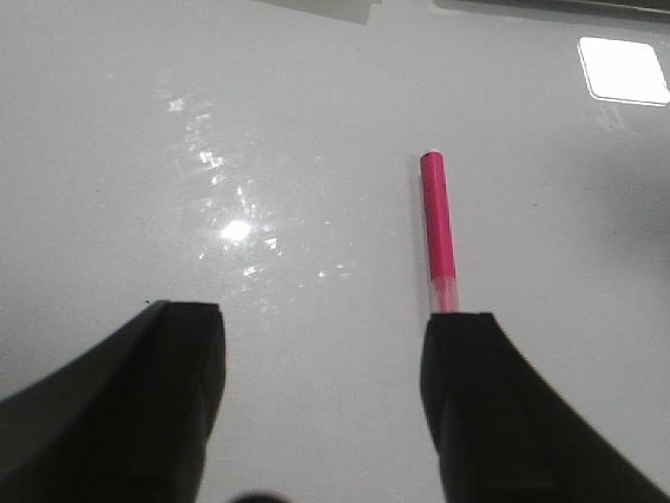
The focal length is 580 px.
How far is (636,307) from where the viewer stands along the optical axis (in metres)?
0.364

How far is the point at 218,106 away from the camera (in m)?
0.399

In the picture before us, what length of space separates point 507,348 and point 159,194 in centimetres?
29.7

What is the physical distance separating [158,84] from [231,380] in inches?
8.59

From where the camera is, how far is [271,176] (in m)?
0.376

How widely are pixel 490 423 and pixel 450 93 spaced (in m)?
0.381

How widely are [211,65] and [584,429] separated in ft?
1.283

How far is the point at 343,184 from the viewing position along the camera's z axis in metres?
0.380

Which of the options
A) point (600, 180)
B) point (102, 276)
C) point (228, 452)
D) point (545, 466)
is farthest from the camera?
point (600, 180)

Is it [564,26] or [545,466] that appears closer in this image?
[545,466]

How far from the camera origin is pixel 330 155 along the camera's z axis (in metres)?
0.391

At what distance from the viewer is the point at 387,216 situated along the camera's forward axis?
37.3 cm

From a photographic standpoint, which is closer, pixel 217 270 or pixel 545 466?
pixel 545 466

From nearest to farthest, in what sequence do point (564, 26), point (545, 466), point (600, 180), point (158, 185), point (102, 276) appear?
point (545, 466) < point (102, 276) < point (158, 185) < point (600, 180) < point (564, 26)

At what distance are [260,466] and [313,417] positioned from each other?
0.115 ft

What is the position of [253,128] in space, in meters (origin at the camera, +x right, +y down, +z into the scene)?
(-0.056, -0.085, 0.394)

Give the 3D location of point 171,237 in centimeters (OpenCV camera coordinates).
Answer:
(-9.8, -0.8, 34.6)

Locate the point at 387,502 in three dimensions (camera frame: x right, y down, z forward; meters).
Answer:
(0.026, 0.122, 0.293)

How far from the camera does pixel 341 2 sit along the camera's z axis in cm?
46.8

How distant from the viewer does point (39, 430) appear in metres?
0.073

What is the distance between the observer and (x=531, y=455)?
3.10 inches

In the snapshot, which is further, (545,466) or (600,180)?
(600,180)

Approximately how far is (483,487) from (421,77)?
400mm
